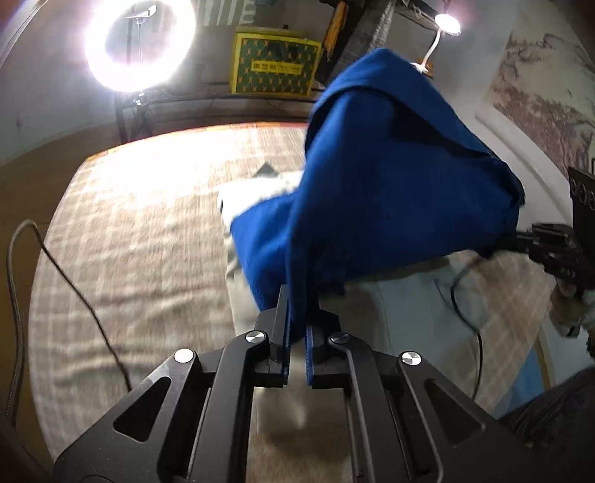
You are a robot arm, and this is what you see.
Find the distance between the surface at (212,144) and the camera. (Unit: cm) Format: JSON
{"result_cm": 39.8}

At what distance from the camera does the surface at (408,369) appear? (Unit: cm) Format: JSON
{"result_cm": 6.4}

How far is the surface at (217,357) to the surface at (201,390)? (Unit: cm) Format: JSON
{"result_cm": 1.6}

I want to know how far the surface at (408,369) is from the surface at (188,286). (Unit: cm) Format: JSON
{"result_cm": 23.2}

